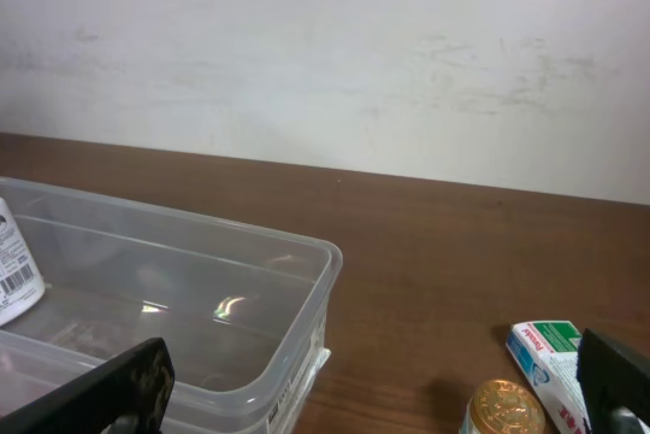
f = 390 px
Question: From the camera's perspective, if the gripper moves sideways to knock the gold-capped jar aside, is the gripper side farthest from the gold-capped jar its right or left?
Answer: Left.

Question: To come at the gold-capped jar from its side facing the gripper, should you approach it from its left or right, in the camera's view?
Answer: Left.

